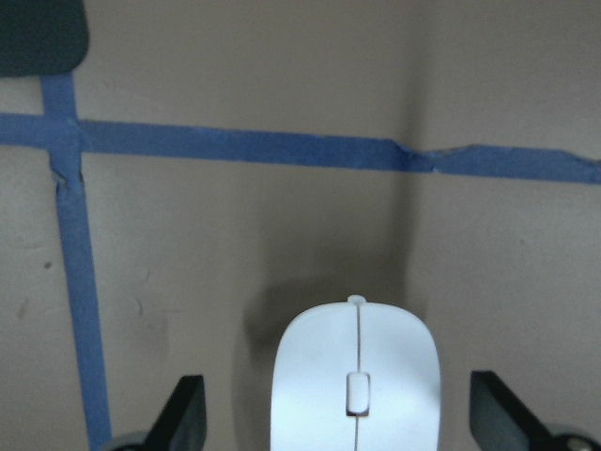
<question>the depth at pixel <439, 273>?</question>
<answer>5.9 inches</answer>
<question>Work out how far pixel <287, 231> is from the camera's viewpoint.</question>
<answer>5.7 inches</answer>
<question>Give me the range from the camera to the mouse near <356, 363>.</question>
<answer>5.4 inches</answer>
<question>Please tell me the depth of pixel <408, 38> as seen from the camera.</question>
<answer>4.9 inches</answer>
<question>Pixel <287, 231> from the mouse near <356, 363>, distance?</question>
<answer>1.9 inches</answer>
